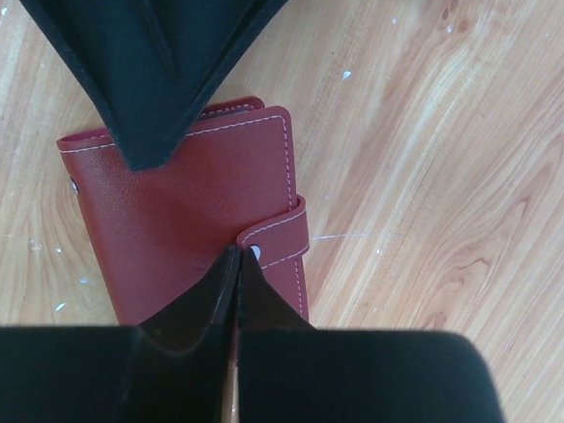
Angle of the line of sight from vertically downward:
32°
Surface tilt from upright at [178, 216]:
85°
